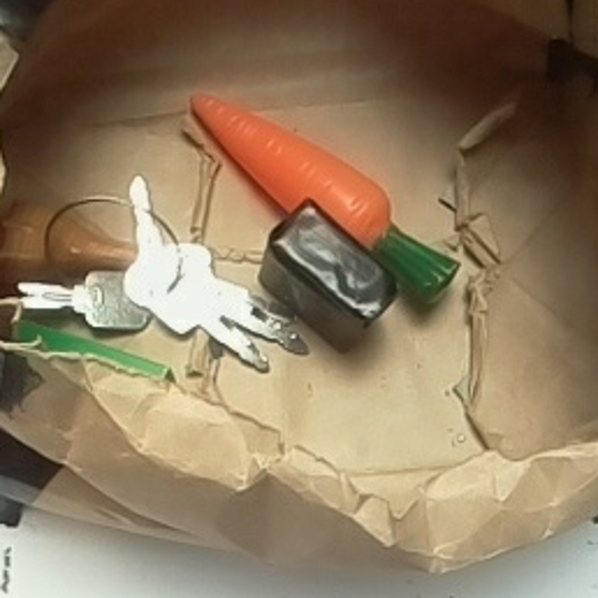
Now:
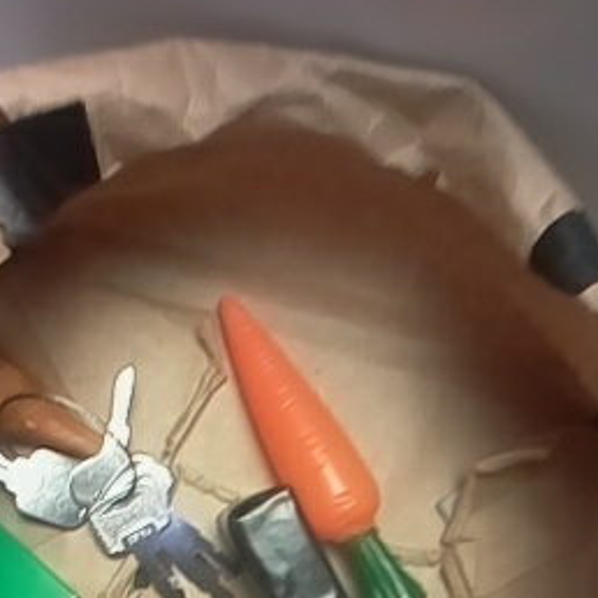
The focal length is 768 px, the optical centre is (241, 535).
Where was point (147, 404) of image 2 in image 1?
[163, 207]
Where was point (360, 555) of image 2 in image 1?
[390, 249]
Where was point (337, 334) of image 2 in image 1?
[300, 92]
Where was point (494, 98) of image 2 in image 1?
out of view
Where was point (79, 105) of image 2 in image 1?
out of view
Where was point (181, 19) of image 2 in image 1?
out of view
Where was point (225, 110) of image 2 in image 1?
out of view
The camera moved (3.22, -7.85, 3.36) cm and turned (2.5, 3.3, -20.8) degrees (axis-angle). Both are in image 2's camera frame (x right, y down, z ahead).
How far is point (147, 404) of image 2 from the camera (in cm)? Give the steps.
In image 1: (163, 207)
Lens distortion: small
Without the rotation = (163, 207) rotated by (-2.5, -3.3, 20.8) degrees = (235, 230)
Disparity in y = 230 - 404 = -174 px
Pixels from centre = 230 - 535 = -305 px
Depth = (focal length * move down - pixels from centre * move ahead) / disparity = (768 * (-7.85) - (-305) * 3.36) / (-174) = (-6028.8 - (-1024.8)) / (-174) = -5004 / (-174) = 28.8 cm
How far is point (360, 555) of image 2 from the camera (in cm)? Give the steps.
In image 1: (390, 249)
Lens distortion: small
Without the rotation = (390, 249) rotated by (-2.5, -3.3, 20.8) degrees = (427, 351)
Disparity in y = 351 - 555 = -204 px
Pixels from centre = 351 - 535 = -184 px
Depth = (focal length * move down - pixels from centre * move ahead) / disparity = (768 * (-7.85) - (-184) * 3.36) / (-204) = (-6028.8 - (-618.24)) / (-204) = -5410.56 / (-204) = 26.5 cm
